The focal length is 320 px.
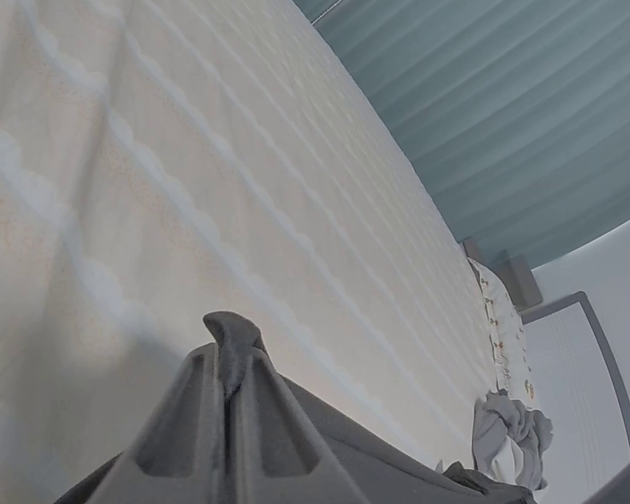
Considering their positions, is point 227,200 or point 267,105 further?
point 267,105

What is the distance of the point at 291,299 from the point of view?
254mm

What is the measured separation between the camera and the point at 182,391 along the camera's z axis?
0.234 ft

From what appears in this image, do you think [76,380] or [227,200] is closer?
[76,380]

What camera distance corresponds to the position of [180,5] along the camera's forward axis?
0.885 ft

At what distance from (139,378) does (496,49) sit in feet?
5.365

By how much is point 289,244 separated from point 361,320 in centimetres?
12.4

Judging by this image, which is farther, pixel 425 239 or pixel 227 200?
pixel 425 239

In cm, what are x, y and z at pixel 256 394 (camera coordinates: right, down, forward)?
(-1.3, 3.5, 7.7)

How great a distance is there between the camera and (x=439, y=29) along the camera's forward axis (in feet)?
3.801

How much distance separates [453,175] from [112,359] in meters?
1.708

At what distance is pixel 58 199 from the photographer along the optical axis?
11.5cm

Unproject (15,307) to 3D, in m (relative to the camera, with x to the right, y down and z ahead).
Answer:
(-0.112, 0.028, 0.091)

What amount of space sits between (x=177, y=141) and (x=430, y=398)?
0.457m

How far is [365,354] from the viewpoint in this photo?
12.97 inches

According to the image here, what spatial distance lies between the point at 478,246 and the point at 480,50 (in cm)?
105.8

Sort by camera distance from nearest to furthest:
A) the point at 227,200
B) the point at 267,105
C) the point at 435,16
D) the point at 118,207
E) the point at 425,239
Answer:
the point at 118,207 → the point at 227,200 → the point at 267,105 → the point at 425,239 → the point at 435,16

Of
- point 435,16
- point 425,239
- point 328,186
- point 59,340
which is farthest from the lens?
point 435,16

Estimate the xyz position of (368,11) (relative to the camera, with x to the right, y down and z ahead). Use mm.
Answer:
(285, -986, 1146)

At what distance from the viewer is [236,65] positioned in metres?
0.325

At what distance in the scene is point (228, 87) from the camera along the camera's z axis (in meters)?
0.287

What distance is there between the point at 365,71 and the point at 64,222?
4.827 ft

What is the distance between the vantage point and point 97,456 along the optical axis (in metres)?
0.104
